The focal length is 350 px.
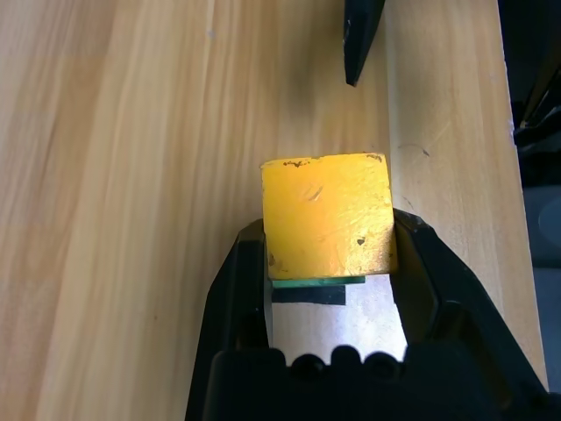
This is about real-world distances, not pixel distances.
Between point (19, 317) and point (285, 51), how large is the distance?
265 mm

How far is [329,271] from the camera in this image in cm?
10.6

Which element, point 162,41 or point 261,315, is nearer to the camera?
point 261,315

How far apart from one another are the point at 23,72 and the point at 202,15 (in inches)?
5.72

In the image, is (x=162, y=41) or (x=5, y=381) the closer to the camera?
(x=5, y=381)

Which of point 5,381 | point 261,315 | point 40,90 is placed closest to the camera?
point 261,315

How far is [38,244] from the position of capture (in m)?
0.234

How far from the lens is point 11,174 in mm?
245

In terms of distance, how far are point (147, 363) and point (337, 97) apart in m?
0.225

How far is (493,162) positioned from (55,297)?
314mm

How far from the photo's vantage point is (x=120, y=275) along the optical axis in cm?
22.9

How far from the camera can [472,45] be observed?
26.8cm

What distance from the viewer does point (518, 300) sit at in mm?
220

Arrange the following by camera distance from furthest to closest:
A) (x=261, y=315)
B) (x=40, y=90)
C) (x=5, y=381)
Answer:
(x=40, y=90) → (x=5, y=381) → (x=261, y=315)

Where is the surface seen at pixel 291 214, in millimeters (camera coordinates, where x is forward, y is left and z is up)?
(111, -3, -1)

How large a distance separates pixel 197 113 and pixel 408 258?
0.208 metres

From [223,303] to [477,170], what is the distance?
0.226m

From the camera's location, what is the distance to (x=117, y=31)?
27.4 centimetres

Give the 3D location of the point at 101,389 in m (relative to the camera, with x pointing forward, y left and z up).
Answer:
(0.212, 0.112, -0.110)

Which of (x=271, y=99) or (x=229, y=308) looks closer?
(x=229, y=308)

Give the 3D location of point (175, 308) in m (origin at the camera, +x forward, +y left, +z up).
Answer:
(0.224, 0.069, -0.062)

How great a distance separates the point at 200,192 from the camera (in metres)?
0.244

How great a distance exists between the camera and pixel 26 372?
0.214 m
